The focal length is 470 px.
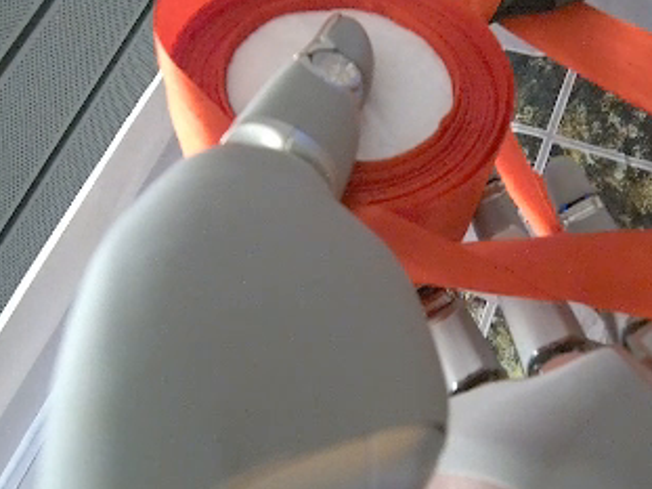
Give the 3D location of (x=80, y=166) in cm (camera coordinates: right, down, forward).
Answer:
(-65.4, -19.4, 146.8)

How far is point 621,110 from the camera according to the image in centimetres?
54.3

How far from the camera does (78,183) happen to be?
147.2cm

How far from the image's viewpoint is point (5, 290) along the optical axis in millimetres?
1397

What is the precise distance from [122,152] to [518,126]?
0.577 m

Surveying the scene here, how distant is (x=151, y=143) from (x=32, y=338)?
29.1 centimetres

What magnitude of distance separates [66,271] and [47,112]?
32.09 inches

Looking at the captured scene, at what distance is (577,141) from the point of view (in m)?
0.546

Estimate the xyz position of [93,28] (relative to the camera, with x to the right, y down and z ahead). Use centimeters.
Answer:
(-59.4, -52.5, 141.4)

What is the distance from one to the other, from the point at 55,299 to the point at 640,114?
2.633 feet

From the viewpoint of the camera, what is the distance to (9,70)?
4.248 feet

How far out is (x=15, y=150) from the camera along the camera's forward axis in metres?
1.344

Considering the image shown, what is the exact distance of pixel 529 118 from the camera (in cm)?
57.9

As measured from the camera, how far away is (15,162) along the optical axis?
1.350m

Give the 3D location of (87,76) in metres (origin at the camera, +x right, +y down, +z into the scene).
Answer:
(-0.618, -0.411, 1.429)

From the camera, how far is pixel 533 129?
571 millimetres
